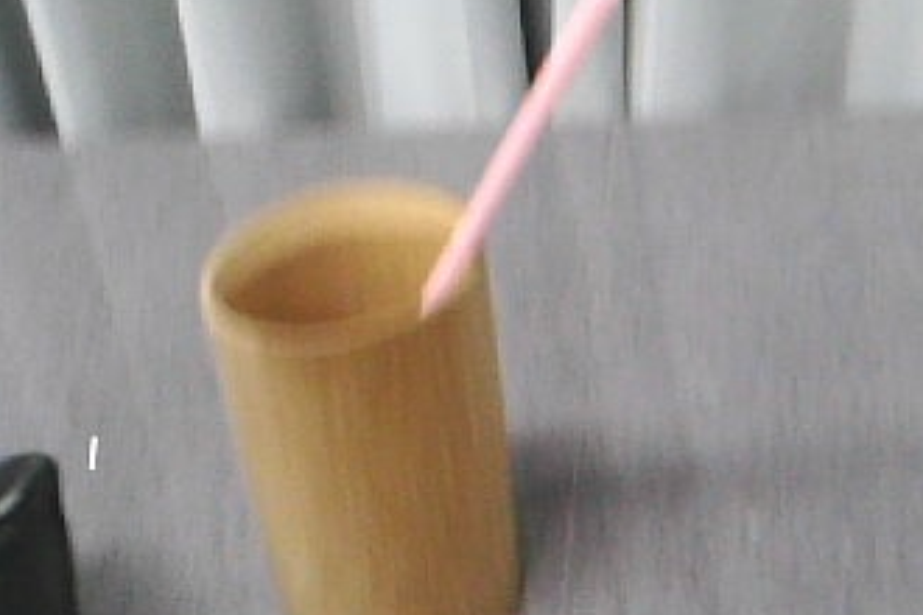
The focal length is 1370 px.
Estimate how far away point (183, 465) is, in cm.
52.8
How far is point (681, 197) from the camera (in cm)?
66.8
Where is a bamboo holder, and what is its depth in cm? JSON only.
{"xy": [365, 403], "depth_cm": 37.2}
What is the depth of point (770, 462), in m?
0.497
